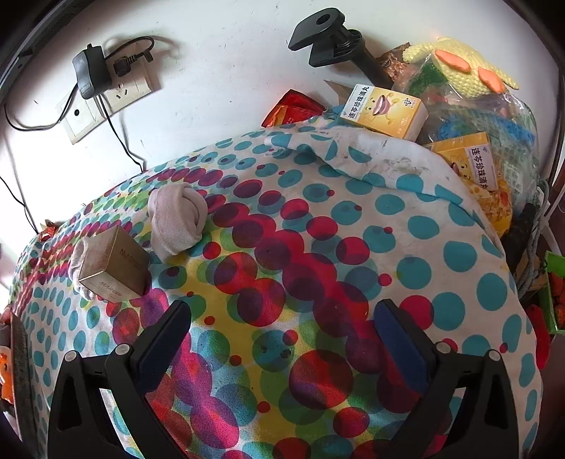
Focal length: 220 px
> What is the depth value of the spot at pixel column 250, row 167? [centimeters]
about 23.0 cm
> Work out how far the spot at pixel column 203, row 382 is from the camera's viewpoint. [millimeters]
about 101 mm
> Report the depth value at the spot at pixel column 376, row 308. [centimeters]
about 10.7 cm
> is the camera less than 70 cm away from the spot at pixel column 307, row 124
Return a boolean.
true
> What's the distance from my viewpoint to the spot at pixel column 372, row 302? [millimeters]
about 117 mm
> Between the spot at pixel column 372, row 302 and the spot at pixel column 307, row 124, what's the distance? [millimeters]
about 265 mm
